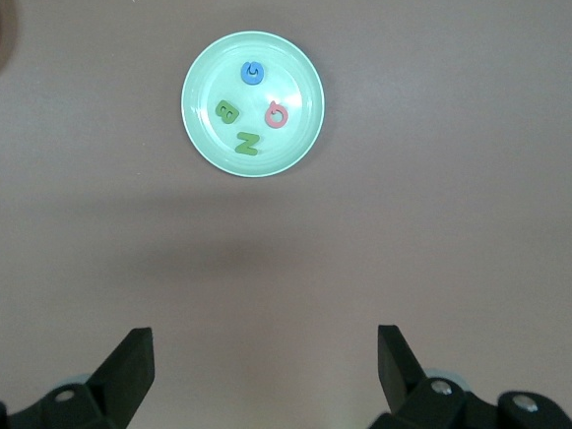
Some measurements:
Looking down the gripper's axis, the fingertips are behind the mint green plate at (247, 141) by 40.1 centimeters.
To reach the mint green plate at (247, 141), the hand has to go left.
